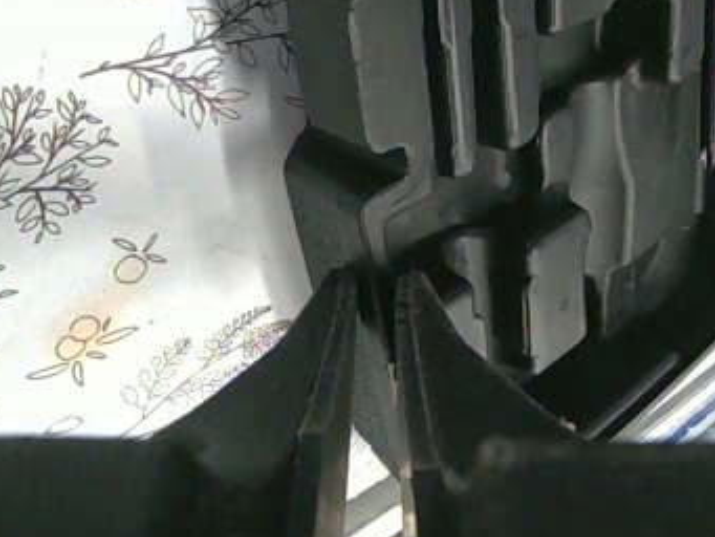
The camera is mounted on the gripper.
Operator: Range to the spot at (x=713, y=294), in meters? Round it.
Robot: Maybe 0.23 meters.
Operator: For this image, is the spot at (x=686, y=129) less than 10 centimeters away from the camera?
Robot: no
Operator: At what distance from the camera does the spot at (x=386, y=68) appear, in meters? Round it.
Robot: I'd estimate 0.13 meters.
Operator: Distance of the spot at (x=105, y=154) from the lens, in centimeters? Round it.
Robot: Close to 13 centimeters.
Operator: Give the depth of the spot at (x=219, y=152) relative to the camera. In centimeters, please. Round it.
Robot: 15 centimeters.
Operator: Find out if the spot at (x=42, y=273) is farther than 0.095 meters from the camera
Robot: yes
